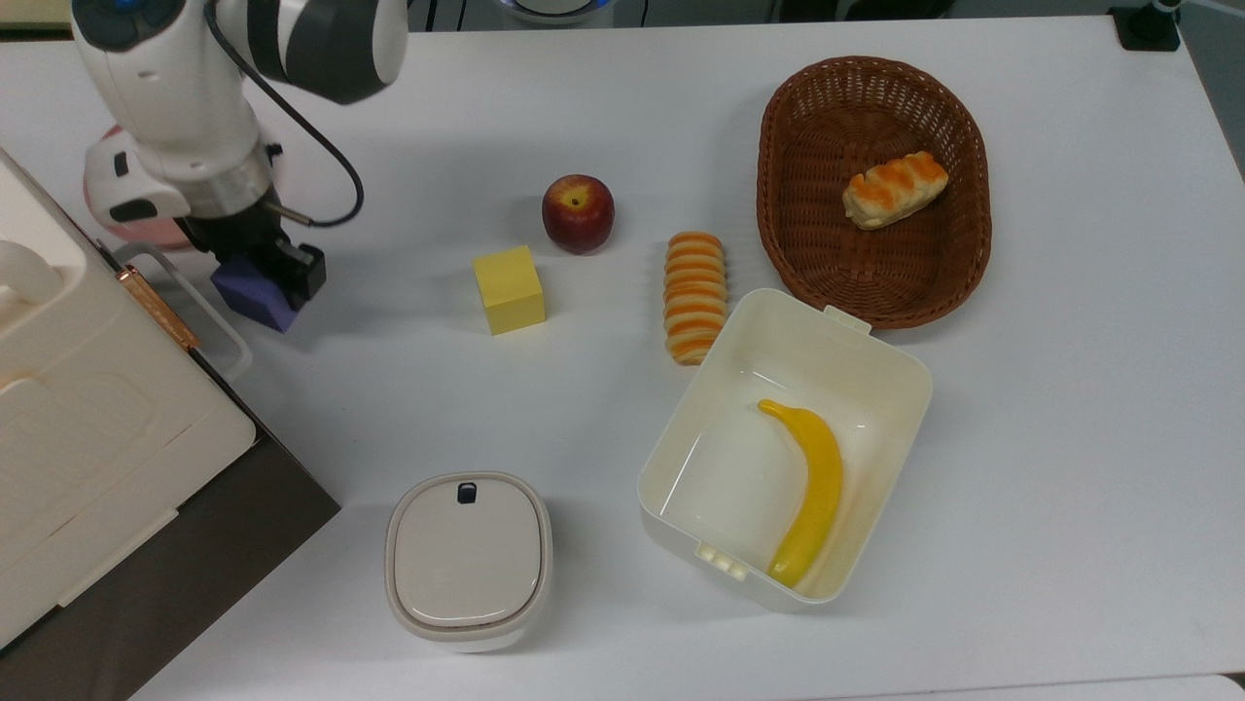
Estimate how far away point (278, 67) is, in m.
0.61
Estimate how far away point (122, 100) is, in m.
0.55
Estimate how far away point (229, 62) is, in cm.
57.2
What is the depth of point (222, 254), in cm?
76.5
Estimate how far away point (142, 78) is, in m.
0.53
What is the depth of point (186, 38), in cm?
52.7
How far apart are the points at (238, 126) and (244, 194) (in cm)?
5.8
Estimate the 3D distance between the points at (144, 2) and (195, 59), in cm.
4.0
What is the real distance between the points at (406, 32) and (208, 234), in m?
0.23
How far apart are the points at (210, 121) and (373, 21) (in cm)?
12.7
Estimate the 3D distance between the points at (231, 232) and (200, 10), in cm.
19.7
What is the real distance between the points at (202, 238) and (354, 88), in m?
0.19
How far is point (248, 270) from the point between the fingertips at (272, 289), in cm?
3.0
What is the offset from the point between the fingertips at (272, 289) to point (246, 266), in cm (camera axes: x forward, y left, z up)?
-0.7, 2.2, 2.2
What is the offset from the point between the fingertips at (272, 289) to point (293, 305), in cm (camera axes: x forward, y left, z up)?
-1.9, -2.7, -1.6
